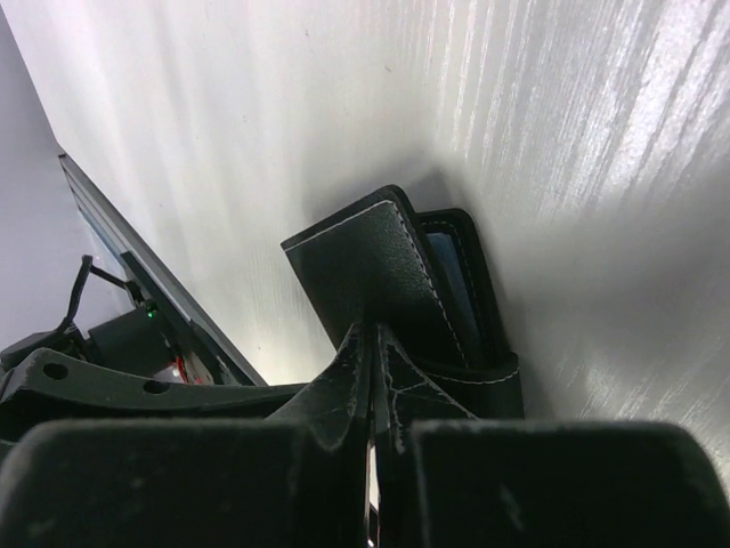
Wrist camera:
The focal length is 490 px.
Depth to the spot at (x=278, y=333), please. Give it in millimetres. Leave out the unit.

260

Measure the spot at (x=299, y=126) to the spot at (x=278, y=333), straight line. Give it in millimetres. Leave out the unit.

132

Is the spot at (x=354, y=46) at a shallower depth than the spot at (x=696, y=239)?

Nope.

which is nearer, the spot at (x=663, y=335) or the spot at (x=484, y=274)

spot at (x=663, y=335)

